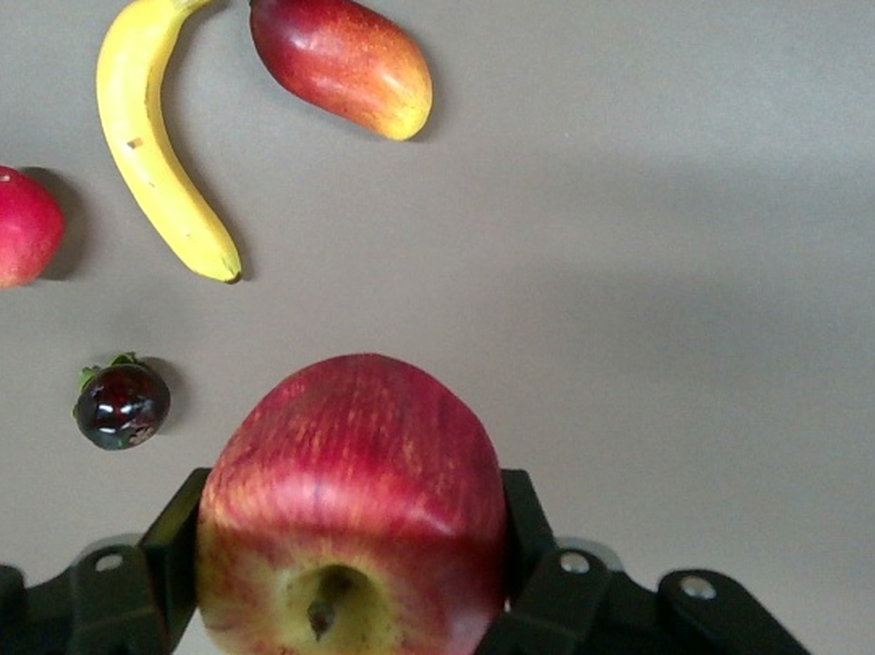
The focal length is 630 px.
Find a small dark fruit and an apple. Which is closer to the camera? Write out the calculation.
Small dark fruit: at (123, 401), depth ≈ 42.4 cm
Apple: at (346, 450), depth ≈ 12.6 cm
Comparison: 12.6 < 42.4
Closer: apple
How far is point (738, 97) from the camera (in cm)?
39.0
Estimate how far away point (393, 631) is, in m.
0.122
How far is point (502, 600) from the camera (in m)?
0.128
